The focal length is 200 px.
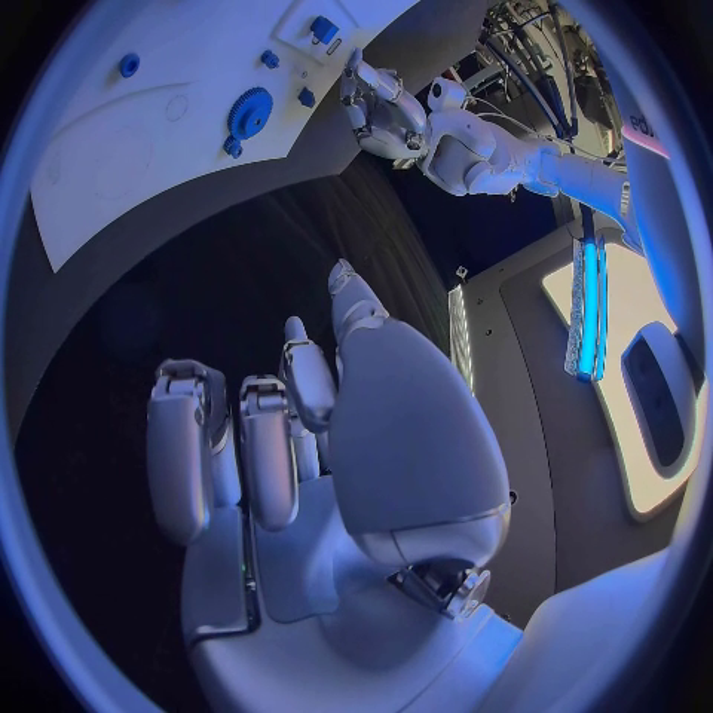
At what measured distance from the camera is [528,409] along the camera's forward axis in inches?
45.63

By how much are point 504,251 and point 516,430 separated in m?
2.295

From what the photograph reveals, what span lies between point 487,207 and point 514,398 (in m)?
2.115

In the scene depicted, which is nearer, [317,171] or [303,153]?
[303,153]

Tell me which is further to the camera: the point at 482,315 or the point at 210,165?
the point at 482,315

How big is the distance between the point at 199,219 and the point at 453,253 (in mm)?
3084

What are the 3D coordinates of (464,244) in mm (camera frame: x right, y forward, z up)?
(1639, 2457, 1301)

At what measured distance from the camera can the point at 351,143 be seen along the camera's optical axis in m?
0.488

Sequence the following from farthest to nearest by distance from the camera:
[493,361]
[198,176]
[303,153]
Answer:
[493,361] > [303,153] > [198,176]

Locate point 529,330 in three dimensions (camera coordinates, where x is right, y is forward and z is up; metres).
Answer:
(1.739, 1.484, 0.203)

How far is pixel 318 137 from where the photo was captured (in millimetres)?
346

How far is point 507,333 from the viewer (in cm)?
167.8

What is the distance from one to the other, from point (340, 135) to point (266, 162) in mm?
240

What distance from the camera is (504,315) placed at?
182.5 cm

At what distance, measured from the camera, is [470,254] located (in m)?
2.516

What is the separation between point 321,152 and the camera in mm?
420

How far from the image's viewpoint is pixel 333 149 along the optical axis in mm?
450

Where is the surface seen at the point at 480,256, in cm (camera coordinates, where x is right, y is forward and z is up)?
(193.0, 247.5, 119.6)

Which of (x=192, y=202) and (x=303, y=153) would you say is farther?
(x=303, y=153)

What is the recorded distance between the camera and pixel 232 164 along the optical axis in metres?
0.218

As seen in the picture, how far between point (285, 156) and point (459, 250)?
9.671 feet

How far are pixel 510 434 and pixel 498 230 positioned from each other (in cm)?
232.9

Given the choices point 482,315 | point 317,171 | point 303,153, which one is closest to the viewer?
point 303,153
